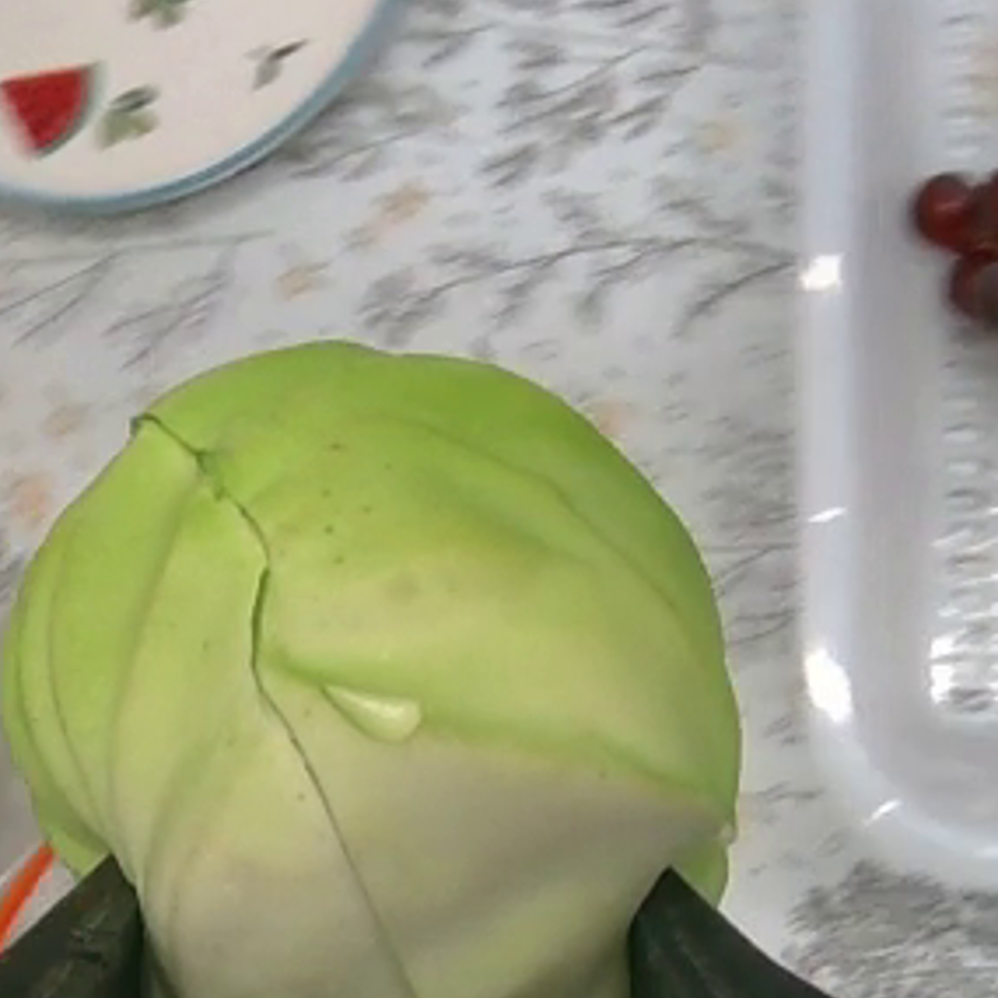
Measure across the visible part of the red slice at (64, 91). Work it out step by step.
Physical span ~ 3.1 cm
Endpoints: (14, 124), (93, 73)
Apparent span = sqrt((93 - 14)**2 + (124 - 73)**2) = 94 px
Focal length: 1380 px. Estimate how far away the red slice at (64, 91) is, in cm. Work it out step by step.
Distance from the camera = focal length * physical span / apparent span = 1380 * 3.1 / 94 = 45.5 cm
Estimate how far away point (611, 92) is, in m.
0.42
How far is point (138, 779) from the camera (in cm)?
12.4
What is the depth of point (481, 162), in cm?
42.9
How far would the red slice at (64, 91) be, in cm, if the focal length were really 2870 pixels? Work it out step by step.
Distance from the camera = focal length * physical span / apparent span = 2870 * 3.1 / 94 = 94.6 cm
